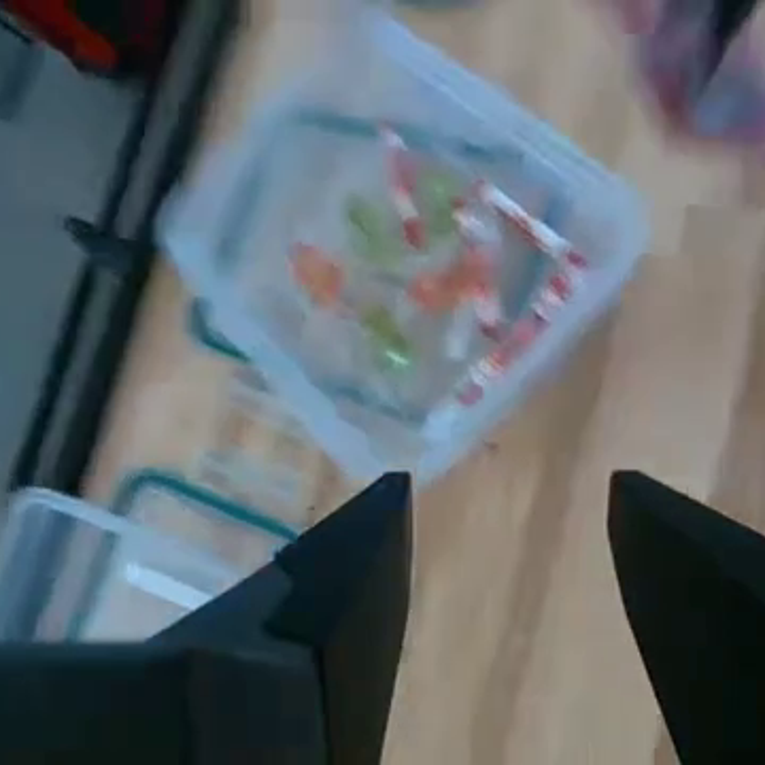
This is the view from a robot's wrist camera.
What would it take, sideways and vertically, for the arm to point at the candy stick at (x=400, y=162)? -> 1.8 in to the left and 1.6 in up, roughly.
Which way must you shift to be aligned with the container at (x=396, y=383): left or right? -> Should be left.
how much further does the gripper need to advance to be level with the container at (x=396, y=383) -> Roughly 11.7 in.
